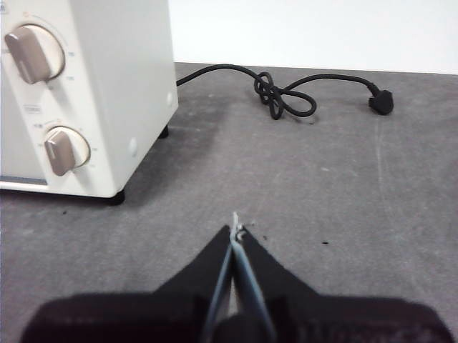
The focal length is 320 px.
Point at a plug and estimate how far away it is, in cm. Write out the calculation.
Pixel: (381, 103)
Opposite edges: (381, 91), (381, 114)
Span in the image = 114 - 91 = 23 px
Actual span ≈ 3.5 cm
Depth = focal length × actual span / span in the image = 320 × 3.5 / 23 = 48.7 cm
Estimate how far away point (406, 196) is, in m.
0.343
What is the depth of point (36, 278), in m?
0.251
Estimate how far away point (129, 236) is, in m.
0.292
